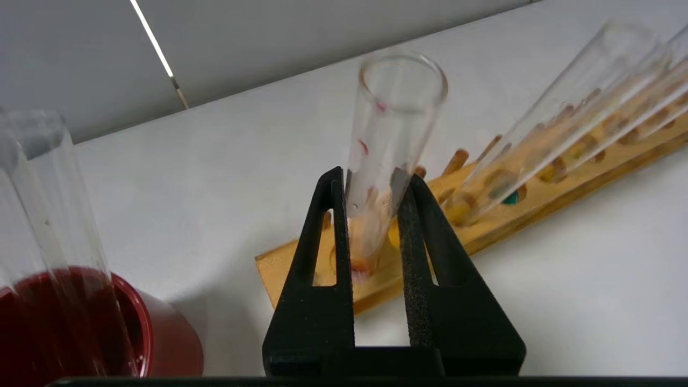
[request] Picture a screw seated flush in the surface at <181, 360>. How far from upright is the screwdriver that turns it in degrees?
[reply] about 89 degrees
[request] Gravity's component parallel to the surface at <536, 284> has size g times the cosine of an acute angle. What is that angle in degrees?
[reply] about 90 degrees
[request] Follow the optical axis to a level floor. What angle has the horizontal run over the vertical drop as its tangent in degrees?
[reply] about 28 degrees
